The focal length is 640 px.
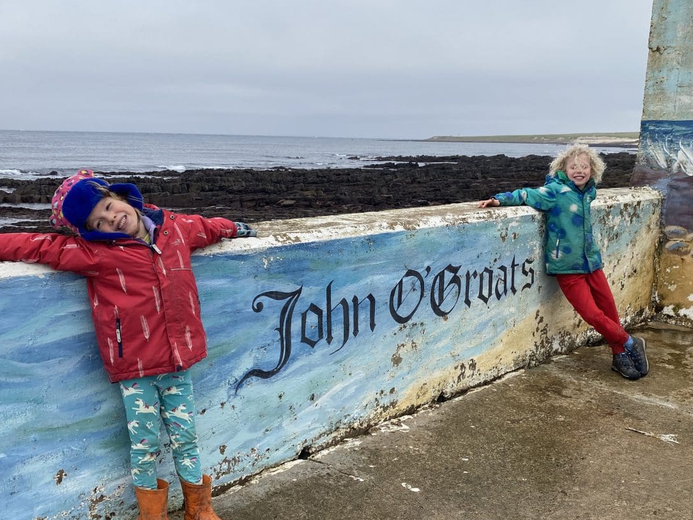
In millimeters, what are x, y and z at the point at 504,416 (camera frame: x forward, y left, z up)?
(3326, -830, -821)

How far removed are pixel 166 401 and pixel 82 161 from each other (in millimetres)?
56425

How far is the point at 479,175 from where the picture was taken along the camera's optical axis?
35384 mm

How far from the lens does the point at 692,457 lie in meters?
2.87

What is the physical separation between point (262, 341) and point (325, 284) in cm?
39

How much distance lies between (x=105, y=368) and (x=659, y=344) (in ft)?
12.9

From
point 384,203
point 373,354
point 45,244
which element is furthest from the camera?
point 384,203

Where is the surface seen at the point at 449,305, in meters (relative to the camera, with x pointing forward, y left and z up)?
(3.49, -0.57, -0.25)

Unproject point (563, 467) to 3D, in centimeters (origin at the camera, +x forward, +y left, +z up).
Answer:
(279, -96, -92)

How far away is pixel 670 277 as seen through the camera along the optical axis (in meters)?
5.11

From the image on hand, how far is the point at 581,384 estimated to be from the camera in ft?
12.4

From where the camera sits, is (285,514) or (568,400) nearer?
(285,514)

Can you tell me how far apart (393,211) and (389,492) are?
5.29 ft

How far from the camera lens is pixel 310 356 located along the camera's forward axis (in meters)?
2.87

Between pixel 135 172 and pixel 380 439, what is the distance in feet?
126

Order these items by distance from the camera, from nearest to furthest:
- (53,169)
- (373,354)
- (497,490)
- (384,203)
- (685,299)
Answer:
(497,490) → (373,354) → (685,299) → (384,203) → (53,169)

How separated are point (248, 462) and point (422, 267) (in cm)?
128

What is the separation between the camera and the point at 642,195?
16.0 ft

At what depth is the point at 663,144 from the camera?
5088mm

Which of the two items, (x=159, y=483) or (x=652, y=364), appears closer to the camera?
(x=159, y=483)

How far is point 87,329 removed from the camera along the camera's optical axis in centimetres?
222

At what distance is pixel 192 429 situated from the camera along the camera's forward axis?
2.33 meters

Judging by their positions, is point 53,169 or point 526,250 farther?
point 53,169
